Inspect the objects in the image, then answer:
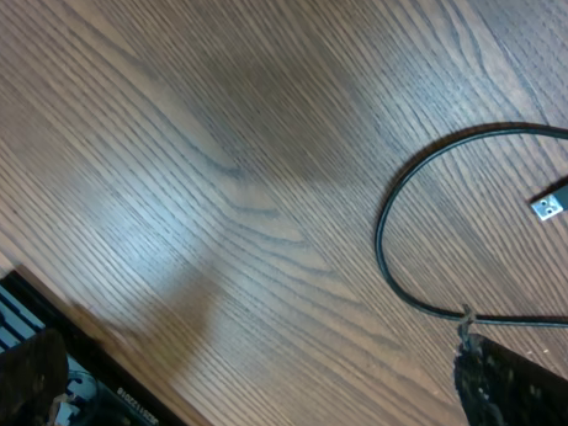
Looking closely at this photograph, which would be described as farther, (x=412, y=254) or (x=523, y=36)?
(x=412, y=254)

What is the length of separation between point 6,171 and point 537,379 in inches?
13.05

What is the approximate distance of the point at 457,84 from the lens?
0.771 ft

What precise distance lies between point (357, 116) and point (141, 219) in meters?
0.167

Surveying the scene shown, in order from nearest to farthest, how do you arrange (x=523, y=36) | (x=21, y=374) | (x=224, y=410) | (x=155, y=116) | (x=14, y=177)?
(x=21, y=374) < (x=523, y=36) < (x=155, y=116) < (x=14, y=177) < (x=224, y=410)

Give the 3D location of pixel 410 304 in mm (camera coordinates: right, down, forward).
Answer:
(89, 65, 287)

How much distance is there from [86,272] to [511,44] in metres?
0.325

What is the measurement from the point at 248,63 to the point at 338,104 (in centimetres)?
6.0

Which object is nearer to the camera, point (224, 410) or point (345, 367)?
point (345, 367)

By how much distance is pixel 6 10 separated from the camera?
0.243 m

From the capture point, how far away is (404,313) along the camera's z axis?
293mm

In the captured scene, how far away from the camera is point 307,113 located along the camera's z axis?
0.249 meters

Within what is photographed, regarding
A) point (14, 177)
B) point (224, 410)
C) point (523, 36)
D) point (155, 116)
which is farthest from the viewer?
point (224, 410)

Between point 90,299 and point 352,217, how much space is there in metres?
0.219

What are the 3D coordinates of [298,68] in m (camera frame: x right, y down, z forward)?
(0.009, -0.087, 0.240)

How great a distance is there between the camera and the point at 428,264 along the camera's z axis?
0.277 meters

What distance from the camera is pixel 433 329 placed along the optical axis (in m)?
0.296

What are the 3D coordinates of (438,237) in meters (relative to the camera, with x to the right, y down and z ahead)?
(0.101, 0.016, 0.270)

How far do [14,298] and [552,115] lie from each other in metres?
0.399

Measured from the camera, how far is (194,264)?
0.970 feet

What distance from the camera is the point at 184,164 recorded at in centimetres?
26.8

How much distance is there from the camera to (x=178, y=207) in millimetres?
280

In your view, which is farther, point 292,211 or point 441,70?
point 292,211
